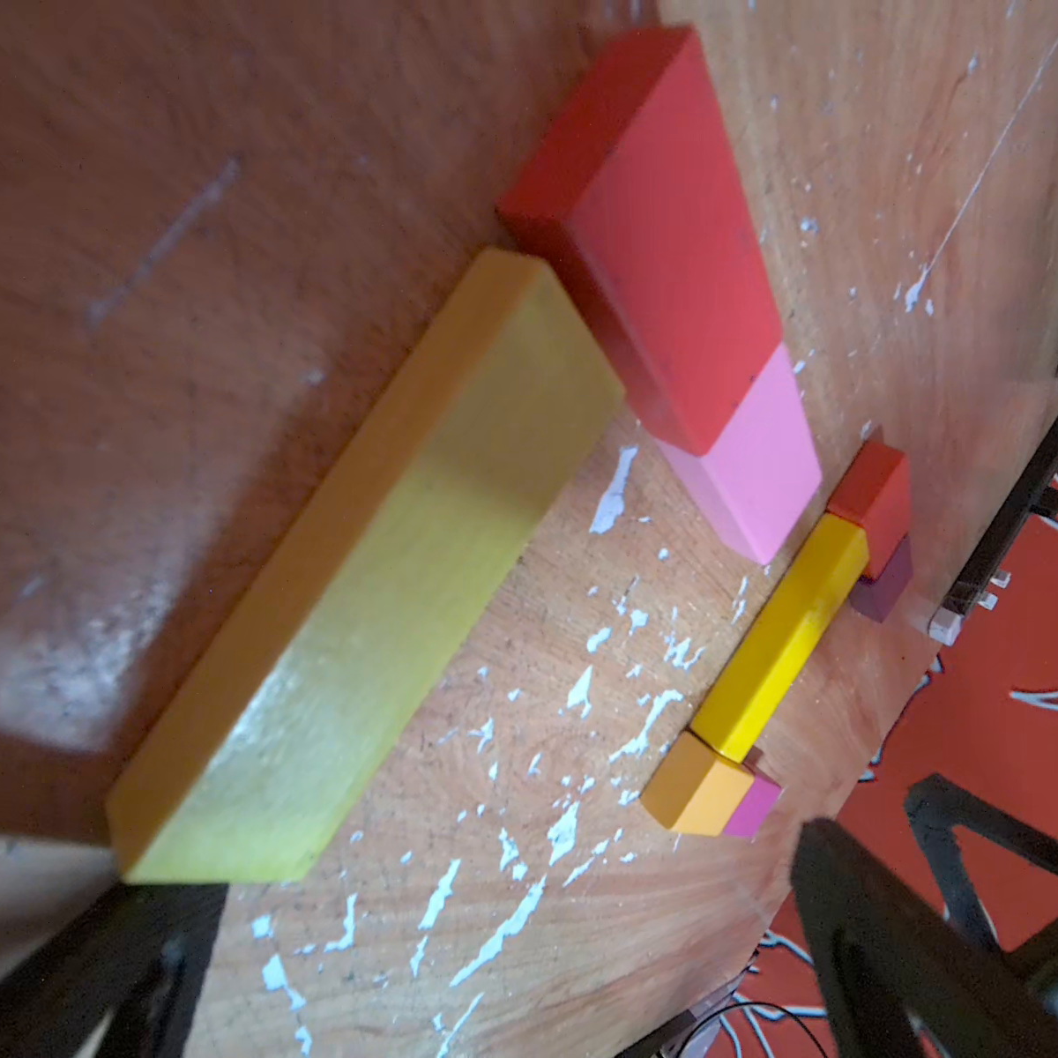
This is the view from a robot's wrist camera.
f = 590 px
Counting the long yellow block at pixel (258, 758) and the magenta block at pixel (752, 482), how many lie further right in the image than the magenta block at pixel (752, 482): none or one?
none
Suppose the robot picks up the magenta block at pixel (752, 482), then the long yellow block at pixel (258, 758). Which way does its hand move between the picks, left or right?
left
